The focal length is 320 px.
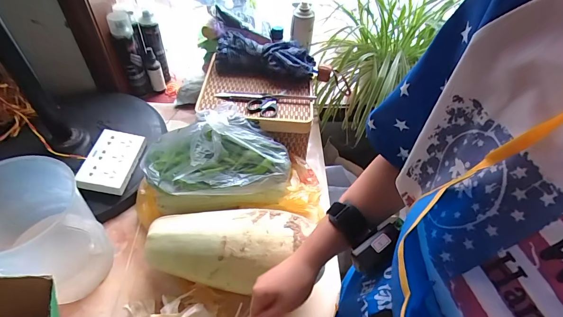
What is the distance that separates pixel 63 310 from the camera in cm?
54.3

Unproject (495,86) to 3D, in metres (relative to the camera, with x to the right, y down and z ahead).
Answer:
(0.154, -0.052, 0.234)

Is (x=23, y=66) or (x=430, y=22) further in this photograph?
(x=430, y=22)

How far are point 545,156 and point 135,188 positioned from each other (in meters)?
0.671

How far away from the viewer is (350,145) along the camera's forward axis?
0.886 meters

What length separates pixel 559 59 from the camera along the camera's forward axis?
19.5 cm

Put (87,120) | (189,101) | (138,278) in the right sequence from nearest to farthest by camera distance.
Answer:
(138,278), (87,120), (189,101)

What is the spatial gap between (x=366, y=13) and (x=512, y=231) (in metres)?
0.753

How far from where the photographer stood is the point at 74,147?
0.717 metres

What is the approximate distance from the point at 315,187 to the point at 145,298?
375mm

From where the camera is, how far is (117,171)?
0.668m

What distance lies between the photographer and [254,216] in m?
0.533

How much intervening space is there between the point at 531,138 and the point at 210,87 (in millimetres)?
615

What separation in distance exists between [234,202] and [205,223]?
0.121 m

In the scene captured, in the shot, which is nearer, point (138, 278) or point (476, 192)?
point (476, 192)

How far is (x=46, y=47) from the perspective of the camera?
77.6 centimetres

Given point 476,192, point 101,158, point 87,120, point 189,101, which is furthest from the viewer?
point 189,101

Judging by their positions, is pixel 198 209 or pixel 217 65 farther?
pixel 217 65

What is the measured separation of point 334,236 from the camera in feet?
1.360

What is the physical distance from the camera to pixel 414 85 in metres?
0.320

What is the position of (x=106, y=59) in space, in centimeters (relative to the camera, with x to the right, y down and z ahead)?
(-45.6, -25.9, 84.7)

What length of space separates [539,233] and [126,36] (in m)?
0.912

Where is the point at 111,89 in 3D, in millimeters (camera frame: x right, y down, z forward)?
(-469, -190, 896)
